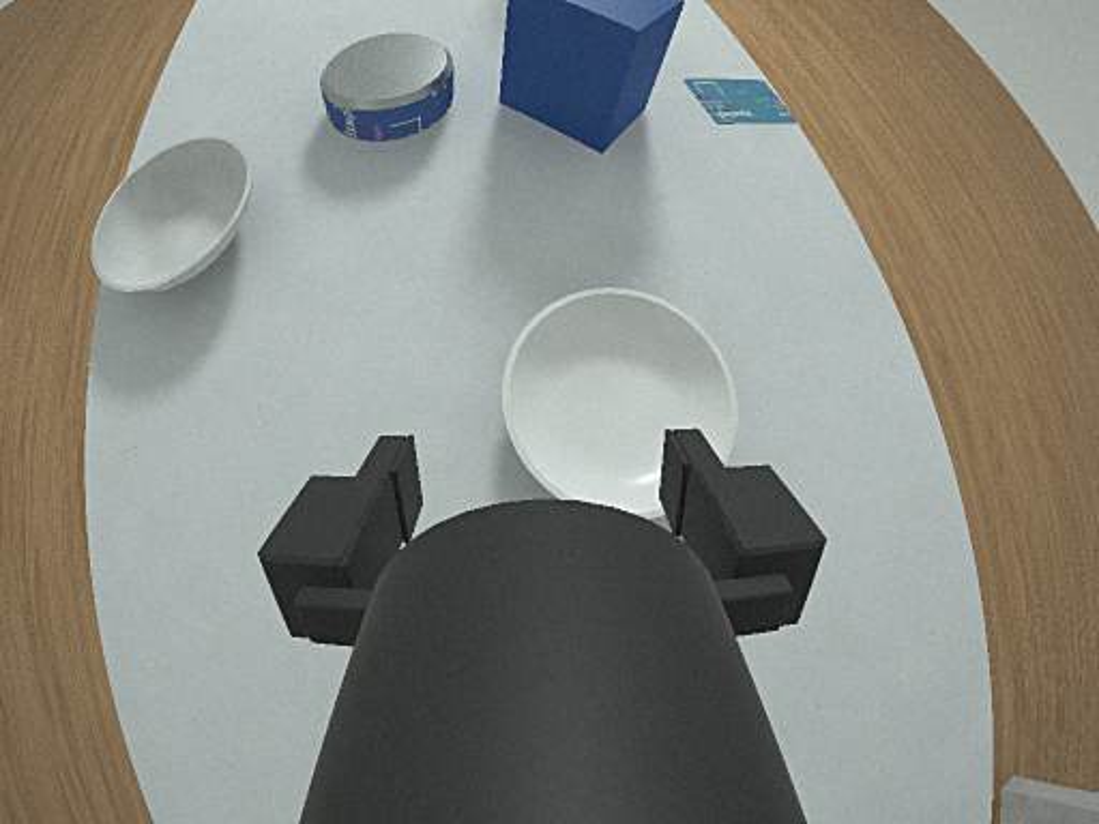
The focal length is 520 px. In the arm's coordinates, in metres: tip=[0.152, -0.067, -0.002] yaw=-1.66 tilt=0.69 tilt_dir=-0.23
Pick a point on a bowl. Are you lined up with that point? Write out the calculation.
Bowl: pixel (612, 395)
Spot straight below the gripper: (519, 501)
Error right in the picture ~ 0.045 m
Error up in the picture ~ 0.049 m
Picture right, in the arm's axes = (cos(yaw), sin(yaw)) = (cos(-1.66), sin(-1.66)) = (-0.089, -0.996)
Picture up, in the arm's axes = (-sin(yaw), cos(yaw)) = (0.996, -0.089)
Move = error right * picture right + error up * picture up = 0.045 * (-0.089, -0.996) + 0.049 * (0.996, -0.089) = (0.045, -0.049) m
New position = tip + move = (0.152, -0.067) + (0.045, -0.049) = (0.197, -0.116) m
Length of the move = sqrt(0.045**2 + (-0.049)**2) = 0.067 m
Lined up (within 0.02 m)? 0.067 >= 0.02, so no
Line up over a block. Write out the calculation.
Block: pixel (584, 63)
Spot straight below the gripper: (519, 501)
Error right in the picture ~ 0.032 m
Error up in the picture ~ 0.225 m
Picture right, in the arm's axes = (cos(yaw), sin(yaw)) = (cos(-1.66), sin(-1.66)) = (-0.089, -0.996)
Picture up, in the arm's axes = (-sin(yaw), cos(yaw)) = (0.996, -0.089)
Move = error right * picture right + error up * picture up = 0.032 * (-0.089, -0.996) + 0.225 * (0.996, -0.089) = (0.221, -0.052) m
New position = tip + move = (0.152, -0.067) + (0.221, -0.052) = (0.373, -0.119) m
Length of the move = sqrt(0.221**2 + (-0.052)**2) = 0.227 m
Already lined up (within 0.02 m)? 0.227 >= 0.02, so no
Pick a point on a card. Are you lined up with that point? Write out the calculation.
Card: pixel (739, 101)
Spot straight below the gripper: (519, 501)
Error right in the picture ~ 0.172 m
Error up in the picture ~ 0.297 m
Picture right, in the arm's axes = (cos(yaw), sin(yaw)) = (cos(-1.66), sin(-1.66)) = (-0.089, -0.996)
Picture up, in the arm's axes = (-sin(yaw), cos(yaw)) = (0.996, -0.089)
Move = error right * picture right + error up * picture up = 0.172 * (-0.089, -0.996) + 0.297 * (0.996, -0.089) = (0.281, -0.198) m
New position = tip + move = (0.152, -0.067) + (0.281, -0.198) = (0.433, -0.265) m
Length of the move = sqrt(0.281**2 + (-0.198)**2) = 0.344 m
Lined up (within 0.02 m)? 0.344 >= 0.02, so no
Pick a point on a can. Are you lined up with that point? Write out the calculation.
Can: pixel (387, 86)
Spot straight below the gripper: (519, 501)
Error right in the picture ~ -0.080 m
Error up in the picture ~ 0.229 m
Picture right, in the arm's axes = (cos(yaw), sin(yaw)) = (cos(-1.66), sin(-1.66)) = (-0.089, -0.996)
Picture up, in the arm's axes = (-sin(yaw), cos(yaw)) = (0.996, -0.089)
Move = error right * picture right + error up * picture up = -0.080 * (-0.089, -0.996) + 0.229 * (0.996, -0.089) = (0.235, 0.059) m
New position = tip + move = (0.152, -0.067) + (0.235, 0.059) = (0.387, -0.008) m
Length of the move = sqrt(0.235**2 + 0.059**2) = 0.242 m
Lined up (within 0.02 m)? 0.242 >= 0.02, so no
